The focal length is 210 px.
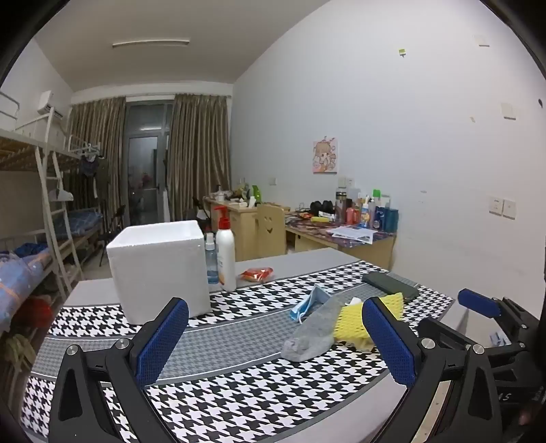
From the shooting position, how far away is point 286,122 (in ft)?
6.877

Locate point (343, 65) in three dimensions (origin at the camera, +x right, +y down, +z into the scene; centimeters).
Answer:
(59.0, -146.1, 127.0)

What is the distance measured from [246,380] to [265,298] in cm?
23.0

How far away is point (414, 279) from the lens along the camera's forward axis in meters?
1.090

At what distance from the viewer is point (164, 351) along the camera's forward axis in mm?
75

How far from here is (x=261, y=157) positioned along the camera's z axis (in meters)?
2.708

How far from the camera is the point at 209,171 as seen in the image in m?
3.664

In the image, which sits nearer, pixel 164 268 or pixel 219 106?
pixel 164 268

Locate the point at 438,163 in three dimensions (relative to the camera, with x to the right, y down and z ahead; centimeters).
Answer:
(93.7, -42.5, 87.1)

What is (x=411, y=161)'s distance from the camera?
1032mm

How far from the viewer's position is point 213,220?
3018mm

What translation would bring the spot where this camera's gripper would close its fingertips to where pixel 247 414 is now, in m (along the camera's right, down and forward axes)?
(-0.032, 0.175, 0.051)

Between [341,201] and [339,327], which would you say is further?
[341,201]

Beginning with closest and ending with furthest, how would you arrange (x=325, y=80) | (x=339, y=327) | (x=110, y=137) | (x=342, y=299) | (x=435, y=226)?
1. (x=339, y=327)
2. (x=342, y=299)
3. (x=435, y=226)
4. (x=325, y=80)
5. (x=110, y=137)

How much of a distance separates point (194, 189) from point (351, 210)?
309.4 cm

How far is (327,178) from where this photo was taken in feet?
5.597

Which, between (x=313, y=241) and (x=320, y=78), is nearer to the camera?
(x=313, y=241)

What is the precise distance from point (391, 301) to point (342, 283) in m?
0.258

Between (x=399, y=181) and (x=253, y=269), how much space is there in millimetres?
1115

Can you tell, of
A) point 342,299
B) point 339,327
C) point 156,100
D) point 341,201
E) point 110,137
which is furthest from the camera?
point 156,100

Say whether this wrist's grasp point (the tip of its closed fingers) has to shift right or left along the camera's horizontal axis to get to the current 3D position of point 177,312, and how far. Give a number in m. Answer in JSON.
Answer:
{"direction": "left", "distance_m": 0.049}

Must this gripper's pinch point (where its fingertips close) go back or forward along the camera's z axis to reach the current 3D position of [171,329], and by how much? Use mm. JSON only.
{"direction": "back", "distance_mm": 46}

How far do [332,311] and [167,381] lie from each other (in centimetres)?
28.9

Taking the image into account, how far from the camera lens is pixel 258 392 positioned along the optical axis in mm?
217

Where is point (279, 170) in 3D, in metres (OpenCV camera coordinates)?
(0.064, -0.774, 2.335)

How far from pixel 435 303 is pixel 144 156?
4.252m

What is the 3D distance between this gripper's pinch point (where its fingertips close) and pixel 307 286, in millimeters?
411
